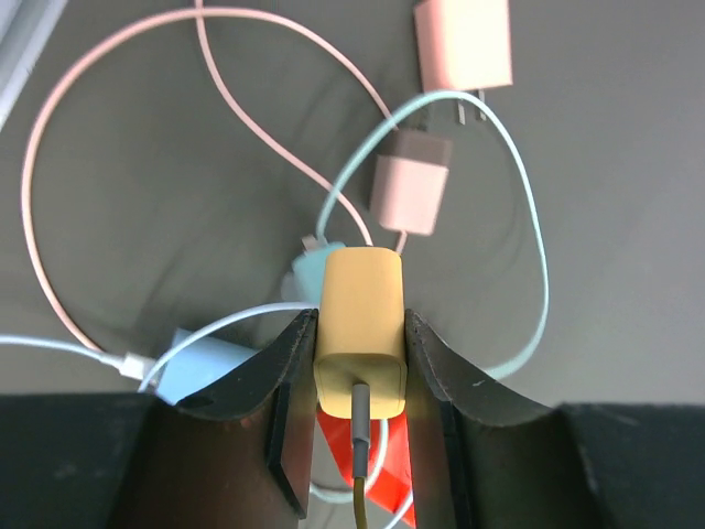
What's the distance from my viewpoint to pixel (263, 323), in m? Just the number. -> 0.226
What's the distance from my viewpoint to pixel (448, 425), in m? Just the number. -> 0.071
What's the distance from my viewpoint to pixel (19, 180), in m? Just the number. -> 0.179
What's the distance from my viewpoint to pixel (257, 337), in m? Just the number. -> 0.227
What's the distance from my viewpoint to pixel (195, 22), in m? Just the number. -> 0.186
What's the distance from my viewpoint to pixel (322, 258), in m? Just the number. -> 0.211
